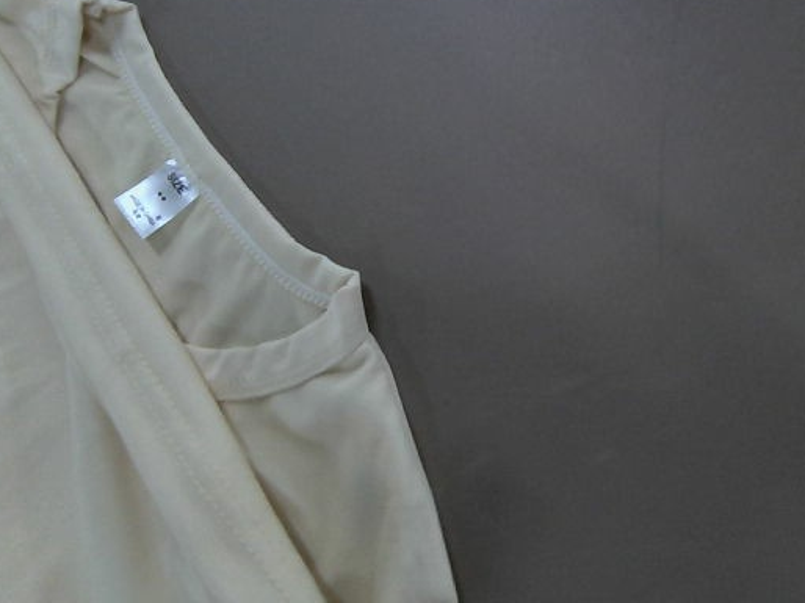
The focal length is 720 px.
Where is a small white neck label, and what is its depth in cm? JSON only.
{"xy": [162, 196], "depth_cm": 27.2}
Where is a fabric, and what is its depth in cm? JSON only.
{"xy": [202, 442], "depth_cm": 24.0}
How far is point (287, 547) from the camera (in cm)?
22.6
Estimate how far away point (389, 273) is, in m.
0.246
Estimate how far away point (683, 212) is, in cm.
22.4
